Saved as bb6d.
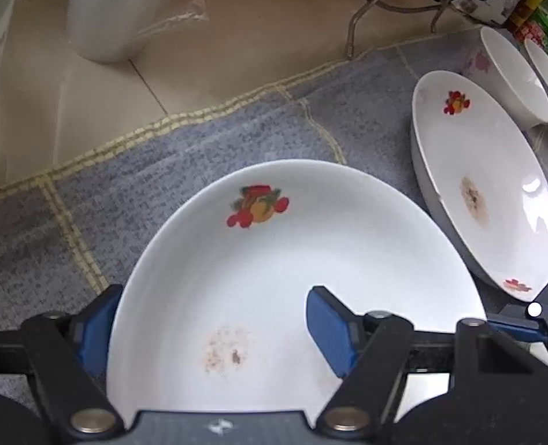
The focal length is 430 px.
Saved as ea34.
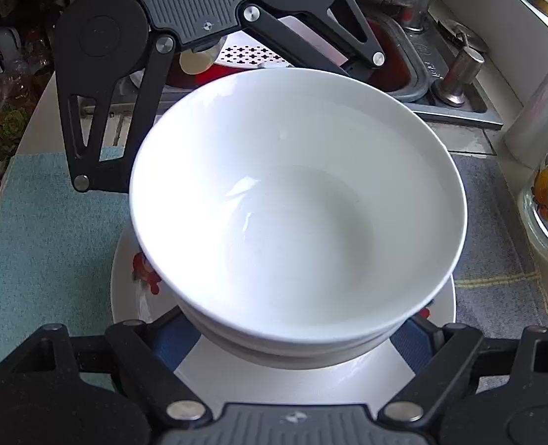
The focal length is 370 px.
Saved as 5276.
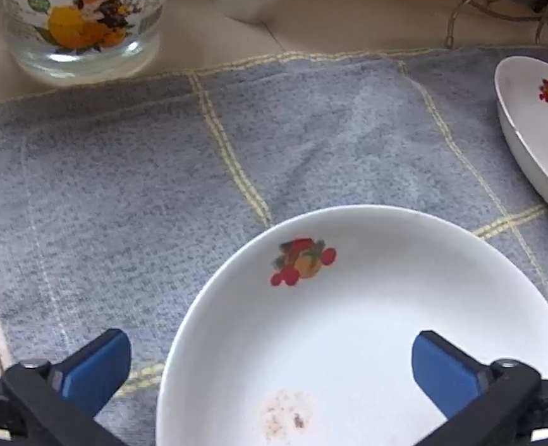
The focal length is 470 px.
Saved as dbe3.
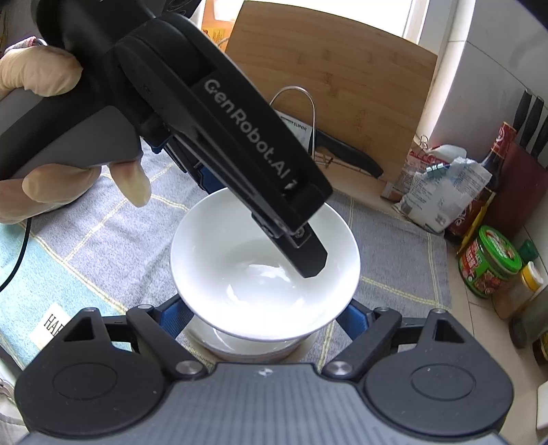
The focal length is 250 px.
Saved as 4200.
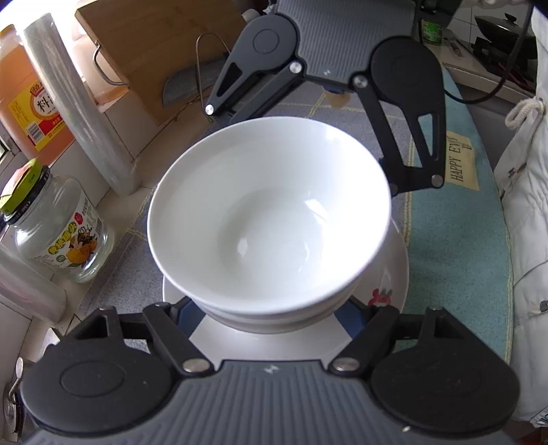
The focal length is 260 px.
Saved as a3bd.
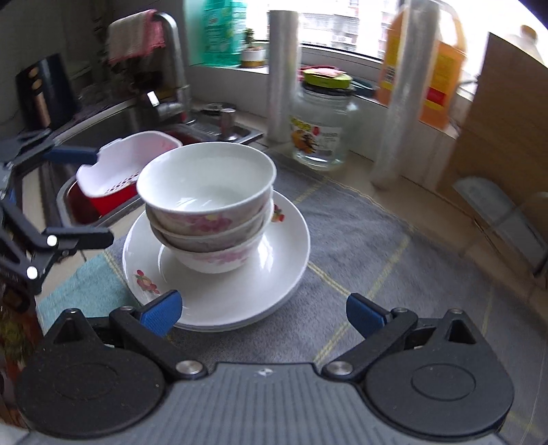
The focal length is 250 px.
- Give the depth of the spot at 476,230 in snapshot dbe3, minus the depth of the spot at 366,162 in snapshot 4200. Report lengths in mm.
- 212 millimetres
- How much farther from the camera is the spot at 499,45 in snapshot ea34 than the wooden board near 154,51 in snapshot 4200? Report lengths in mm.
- 109 millimetres
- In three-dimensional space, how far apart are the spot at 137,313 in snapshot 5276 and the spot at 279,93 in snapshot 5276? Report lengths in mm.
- About 152 millimetres
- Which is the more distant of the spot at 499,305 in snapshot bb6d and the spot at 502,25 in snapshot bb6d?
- The spot at 502,25 in snapshot bb6d
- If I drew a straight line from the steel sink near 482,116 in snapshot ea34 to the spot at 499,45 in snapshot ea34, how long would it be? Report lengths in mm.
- About 181 millimetres
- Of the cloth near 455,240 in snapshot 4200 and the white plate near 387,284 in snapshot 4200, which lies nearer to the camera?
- The white plate
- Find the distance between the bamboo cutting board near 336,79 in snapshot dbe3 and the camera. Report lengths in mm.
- About 349 millimetres
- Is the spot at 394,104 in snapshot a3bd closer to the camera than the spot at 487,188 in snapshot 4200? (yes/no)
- No
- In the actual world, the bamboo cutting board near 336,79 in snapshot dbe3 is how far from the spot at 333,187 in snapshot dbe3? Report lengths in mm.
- About 190 millimetres
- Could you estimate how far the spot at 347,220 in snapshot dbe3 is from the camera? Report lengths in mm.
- About 369 millimetres
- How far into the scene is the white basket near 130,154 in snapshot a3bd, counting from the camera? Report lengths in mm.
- About 504 millimetres
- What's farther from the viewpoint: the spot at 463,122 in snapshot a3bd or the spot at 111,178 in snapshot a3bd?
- The spot at 111,178 in snapshot a3bd
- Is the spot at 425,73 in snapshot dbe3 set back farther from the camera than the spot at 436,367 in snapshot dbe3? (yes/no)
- Yes
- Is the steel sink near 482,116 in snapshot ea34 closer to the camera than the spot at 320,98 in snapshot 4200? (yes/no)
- Yes
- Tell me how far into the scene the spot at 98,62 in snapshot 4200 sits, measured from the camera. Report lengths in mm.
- About 256 millimetres
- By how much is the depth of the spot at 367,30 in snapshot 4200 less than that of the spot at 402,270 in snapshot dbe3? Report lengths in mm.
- 213 millimetres
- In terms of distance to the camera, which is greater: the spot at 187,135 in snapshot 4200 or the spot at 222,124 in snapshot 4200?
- The spot at 187,135 in snapshot 4200
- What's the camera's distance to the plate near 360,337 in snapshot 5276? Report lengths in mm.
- About 193 millimetres
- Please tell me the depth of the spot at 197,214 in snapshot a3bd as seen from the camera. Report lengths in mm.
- About 159 millimetres
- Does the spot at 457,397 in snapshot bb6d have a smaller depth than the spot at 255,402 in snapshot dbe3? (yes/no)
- No
